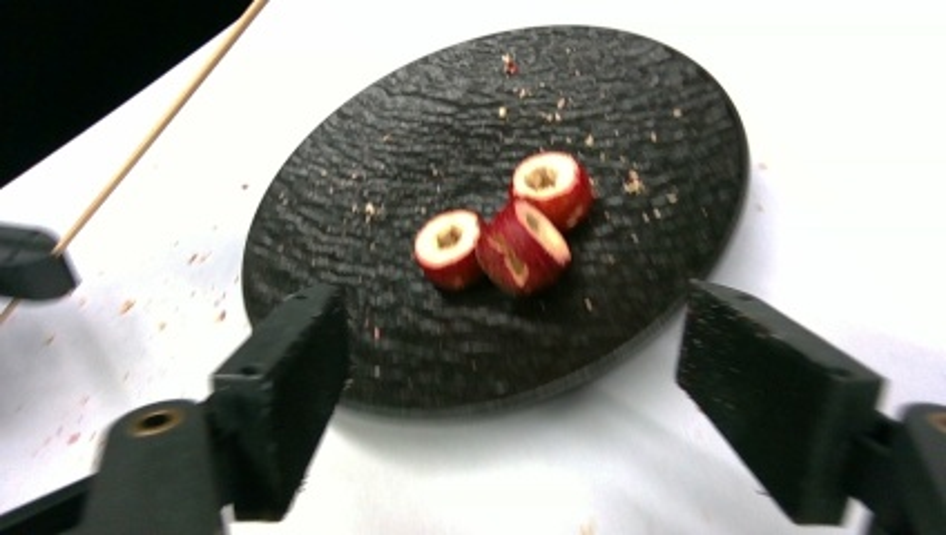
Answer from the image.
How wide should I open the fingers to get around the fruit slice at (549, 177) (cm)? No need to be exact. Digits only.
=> 3
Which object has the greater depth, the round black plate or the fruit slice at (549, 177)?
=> round black plate
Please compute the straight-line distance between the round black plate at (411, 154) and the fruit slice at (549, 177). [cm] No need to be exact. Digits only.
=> 9
